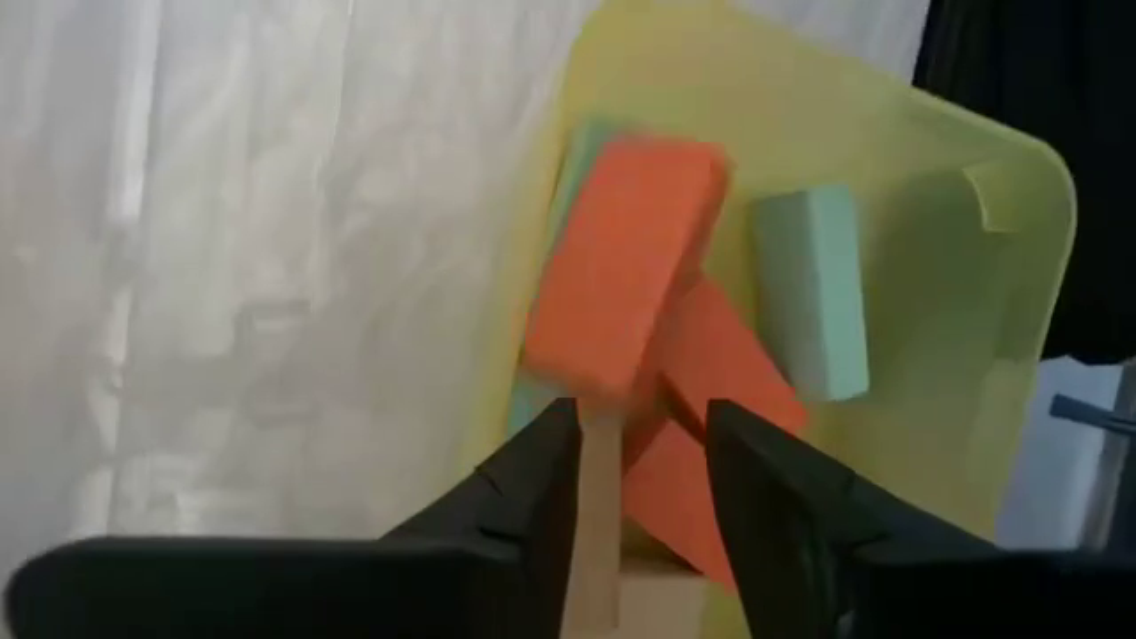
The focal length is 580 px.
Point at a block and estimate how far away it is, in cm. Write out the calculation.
Pixel: (822, 364)
Edge pixels: (758, 298), (860, 290)
Apparent size = √((860 − 758)² + (298 − 290)²) = 102 px
True size ≈ 3.1 cm
Distance from the camera = focal length × true size / apparent size = 580 × 3.1 / 102 = 17.6 cm
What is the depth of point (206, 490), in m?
0.161
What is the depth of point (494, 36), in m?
0.166
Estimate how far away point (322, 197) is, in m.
0.159
